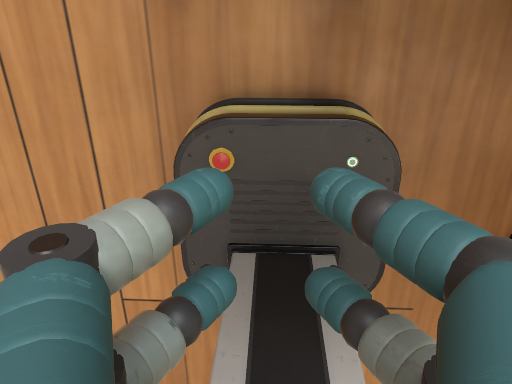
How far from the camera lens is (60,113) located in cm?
94.1

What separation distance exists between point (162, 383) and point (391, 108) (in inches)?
46.99

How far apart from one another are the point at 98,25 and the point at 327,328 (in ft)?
2.60

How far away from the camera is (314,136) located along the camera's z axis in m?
0.68

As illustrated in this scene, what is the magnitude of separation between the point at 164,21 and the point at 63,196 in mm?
549

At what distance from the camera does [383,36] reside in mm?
830

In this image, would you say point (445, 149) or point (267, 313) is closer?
point (267, 313)

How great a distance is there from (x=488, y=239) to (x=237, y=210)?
2.245 feet

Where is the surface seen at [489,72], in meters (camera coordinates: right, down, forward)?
(0.526, -0.269, 0.852)

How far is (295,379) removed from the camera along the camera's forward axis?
50.9cm

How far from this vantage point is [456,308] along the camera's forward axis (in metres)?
0.06

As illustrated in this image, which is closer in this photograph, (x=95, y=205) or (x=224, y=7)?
(x=224, y=7)

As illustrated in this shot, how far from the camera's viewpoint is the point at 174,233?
0.10m

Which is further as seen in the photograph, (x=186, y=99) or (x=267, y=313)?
(x=186, y=99)

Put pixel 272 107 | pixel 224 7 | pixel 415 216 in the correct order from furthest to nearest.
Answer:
pixel 224 7
pixel 272 107
pixel 415 216

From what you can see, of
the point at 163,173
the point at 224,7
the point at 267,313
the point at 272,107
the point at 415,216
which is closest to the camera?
the point at 415,216

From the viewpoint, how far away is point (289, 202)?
2.430 ft

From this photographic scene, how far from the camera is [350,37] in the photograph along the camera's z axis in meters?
0.83

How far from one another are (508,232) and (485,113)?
35.4 cm

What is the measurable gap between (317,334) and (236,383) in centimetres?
14.7

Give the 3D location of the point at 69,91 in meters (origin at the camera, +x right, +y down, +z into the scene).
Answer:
(-0.452, -0.243, 0.916)

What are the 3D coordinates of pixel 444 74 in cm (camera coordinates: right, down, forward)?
(42.8, -26.7, 85.8)

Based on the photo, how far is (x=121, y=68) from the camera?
88.6cm
